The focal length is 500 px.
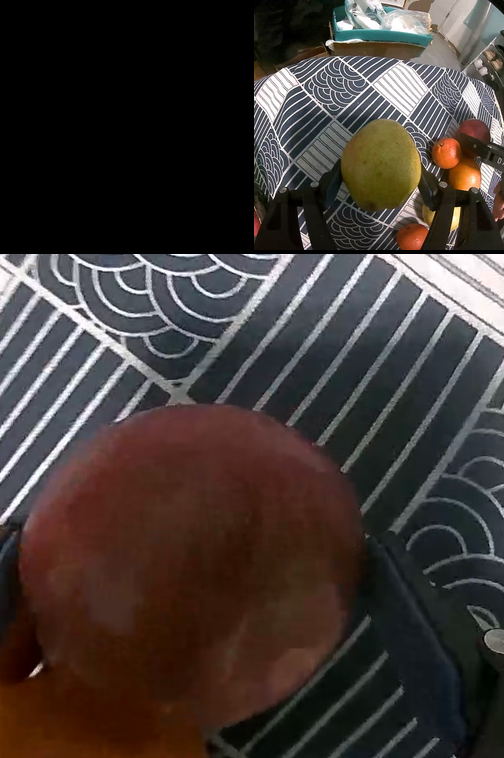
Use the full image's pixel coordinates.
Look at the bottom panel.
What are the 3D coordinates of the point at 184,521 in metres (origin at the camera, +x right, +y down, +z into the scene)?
(-0.012, 0.003, 0.088)

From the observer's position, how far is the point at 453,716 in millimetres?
73

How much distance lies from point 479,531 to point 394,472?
0.030 m

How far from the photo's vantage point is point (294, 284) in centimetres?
13.9

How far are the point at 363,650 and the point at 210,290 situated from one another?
0.114 m

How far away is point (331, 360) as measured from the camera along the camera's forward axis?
0.458 ft

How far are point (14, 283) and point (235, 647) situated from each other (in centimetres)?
13.8

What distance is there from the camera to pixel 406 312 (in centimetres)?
13.6

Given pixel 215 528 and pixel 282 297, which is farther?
pixel 282 297

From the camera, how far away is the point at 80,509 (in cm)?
9.0

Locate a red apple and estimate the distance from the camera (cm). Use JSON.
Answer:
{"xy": [193, 556], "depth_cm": 8.9}

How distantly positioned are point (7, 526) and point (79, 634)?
0.105 feet

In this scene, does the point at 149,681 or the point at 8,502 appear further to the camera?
the point at 8,502

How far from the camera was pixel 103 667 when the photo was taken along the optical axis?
0.096m

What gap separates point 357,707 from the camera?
13.3 cm

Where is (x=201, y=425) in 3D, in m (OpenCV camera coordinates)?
(-0.010, -0.015, 0.095)

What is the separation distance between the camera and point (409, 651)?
0.092m
